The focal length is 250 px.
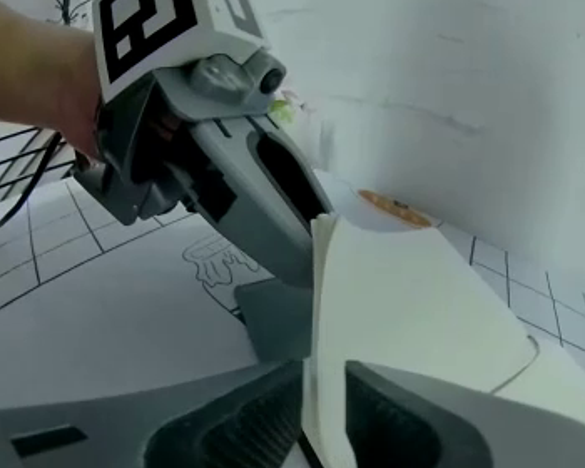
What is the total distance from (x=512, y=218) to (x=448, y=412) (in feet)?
1.175

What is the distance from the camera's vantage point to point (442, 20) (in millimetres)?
257

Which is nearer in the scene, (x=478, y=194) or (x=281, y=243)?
(x=281, y=243)

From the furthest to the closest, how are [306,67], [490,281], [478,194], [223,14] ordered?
1. [306,67]
2. [478,194]
3. [490,281]
4. [223,14]

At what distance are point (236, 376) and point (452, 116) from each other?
39.8 centimetres

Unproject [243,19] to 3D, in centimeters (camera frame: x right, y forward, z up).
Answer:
(-2.9, 11.1, 11.3)

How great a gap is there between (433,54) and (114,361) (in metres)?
0.494

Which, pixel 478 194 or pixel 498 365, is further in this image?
pixel 478 194

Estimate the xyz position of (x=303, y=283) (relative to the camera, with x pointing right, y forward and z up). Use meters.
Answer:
(0.005, 0.129, -0.026)

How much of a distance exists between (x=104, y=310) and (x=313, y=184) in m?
0.192

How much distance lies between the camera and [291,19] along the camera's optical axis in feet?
1.356

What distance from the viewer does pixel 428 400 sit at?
6.3cm

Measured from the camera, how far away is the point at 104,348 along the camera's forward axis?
0.151m

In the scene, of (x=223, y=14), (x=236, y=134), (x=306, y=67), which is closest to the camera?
(x=223, y=14)

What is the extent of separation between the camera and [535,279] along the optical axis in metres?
0.240

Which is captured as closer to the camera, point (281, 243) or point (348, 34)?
point (281, 243)

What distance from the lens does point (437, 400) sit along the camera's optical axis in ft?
0.203

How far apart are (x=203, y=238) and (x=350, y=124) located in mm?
316

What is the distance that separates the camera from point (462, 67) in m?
0.267

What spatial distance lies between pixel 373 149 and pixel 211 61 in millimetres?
347

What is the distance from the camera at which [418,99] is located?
325 millimetres

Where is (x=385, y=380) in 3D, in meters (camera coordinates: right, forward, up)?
(0.034, 0.082, -0.055)

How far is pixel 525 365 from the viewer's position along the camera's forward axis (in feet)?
0.461
